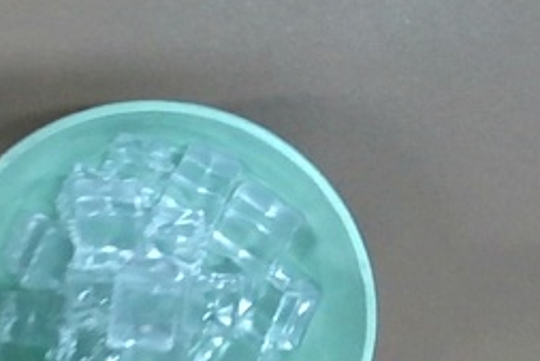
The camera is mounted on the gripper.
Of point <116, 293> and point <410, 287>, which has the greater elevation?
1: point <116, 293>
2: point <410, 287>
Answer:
1: point <116, 293>
